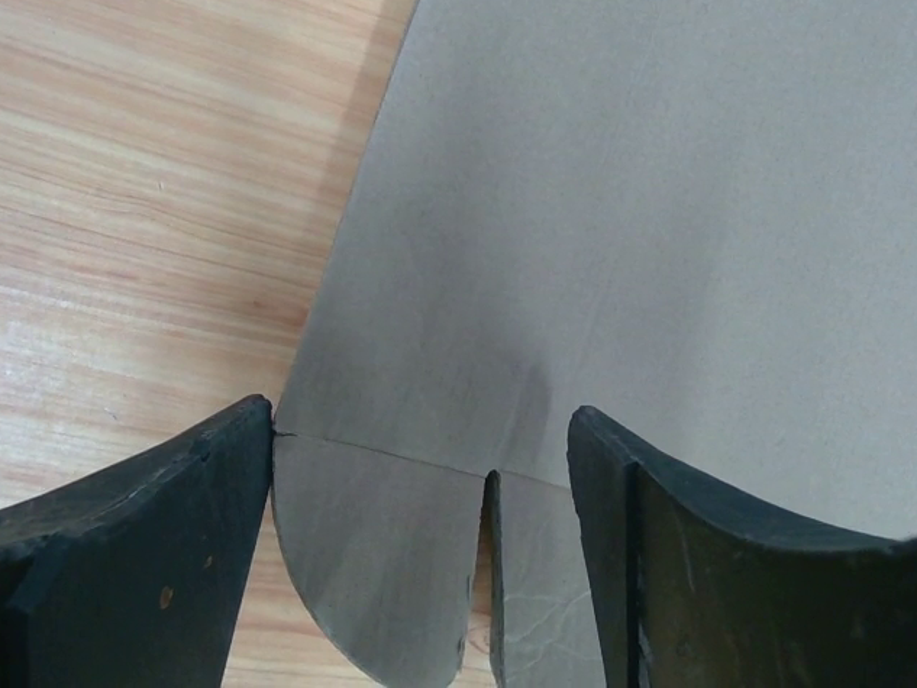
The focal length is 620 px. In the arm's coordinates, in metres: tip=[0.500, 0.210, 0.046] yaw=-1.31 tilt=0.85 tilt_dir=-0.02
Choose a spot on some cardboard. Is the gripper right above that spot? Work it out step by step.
Cardboard: at (704, 225)
Going straight down, the gripper lands at: (410, 405)
Offset right in the image ~ 0.089 m
Offset up in the image ~ 0.048 m
Image right, in the arm's axes = (cos(yaw), sin(yaw)) = (cos(-1.31), sin(-1.31)) = (0.258, -0.966)
Image up, in the arm's axes = (-sin(yaw), cos(yaw)) = (0.966, 0.258)
Move = offset right * image right + offset up * image up = 0.089 * (0.258, -0.966) + 0.048 * (0.966, 0.258) = (0.069, -0.074) m
New position = tip + move = (0.500, 0.210) + (0.069, -0.074) = (0.569, 0.136) m
Distance to move = sqrt(0.069**2 + (-0.074)**2) = 0.101 m
Lined up (within 0.02 m)? 0.101 >= 0.02, so no
